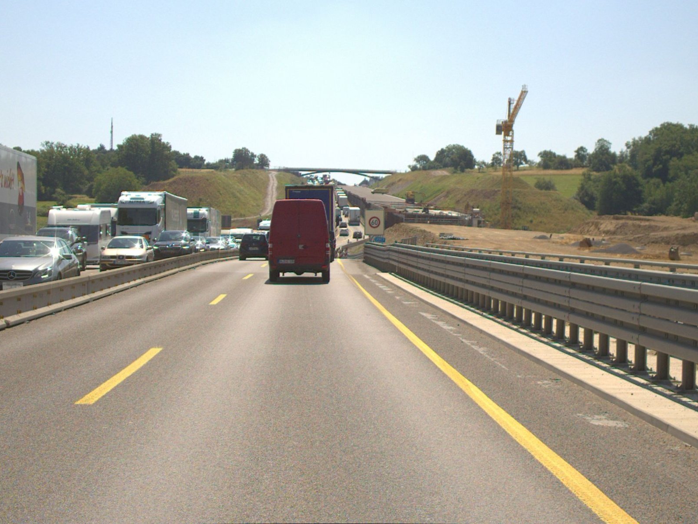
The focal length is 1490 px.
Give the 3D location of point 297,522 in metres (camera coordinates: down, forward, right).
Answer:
(1.40, 8.09, -0.28)

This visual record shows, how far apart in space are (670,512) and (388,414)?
15.9 feet

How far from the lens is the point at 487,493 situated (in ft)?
29.6

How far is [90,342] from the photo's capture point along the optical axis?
21.0 m

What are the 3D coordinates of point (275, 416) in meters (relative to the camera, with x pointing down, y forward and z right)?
(1.31, 12.77, -0.63)

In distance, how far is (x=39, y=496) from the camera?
8.78 meters

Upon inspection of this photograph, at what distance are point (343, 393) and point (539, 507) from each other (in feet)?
20.7

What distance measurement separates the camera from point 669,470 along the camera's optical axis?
10073 millimetres

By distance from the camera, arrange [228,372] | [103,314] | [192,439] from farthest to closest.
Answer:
1. [103,314]
2. [228,372]
3. [192,439]

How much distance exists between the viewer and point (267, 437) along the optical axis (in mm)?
11393

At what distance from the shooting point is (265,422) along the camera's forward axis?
12.4 meters

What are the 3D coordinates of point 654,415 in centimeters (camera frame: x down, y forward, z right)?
(129, 1271, 258)

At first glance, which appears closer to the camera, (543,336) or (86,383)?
(86,383)

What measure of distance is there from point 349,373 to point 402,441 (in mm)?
5555

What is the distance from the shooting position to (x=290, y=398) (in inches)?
563

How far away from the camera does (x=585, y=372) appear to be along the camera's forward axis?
16.6 metres

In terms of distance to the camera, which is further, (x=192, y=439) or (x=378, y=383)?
(x=378, y=383)

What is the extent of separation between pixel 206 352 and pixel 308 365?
224cm

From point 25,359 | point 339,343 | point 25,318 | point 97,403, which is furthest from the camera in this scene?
point 25,318

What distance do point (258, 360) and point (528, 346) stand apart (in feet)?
13.2

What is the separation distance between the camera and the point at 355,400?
14057 millimetres

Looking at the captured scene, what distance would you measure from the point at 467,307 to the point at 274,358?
12178 mm
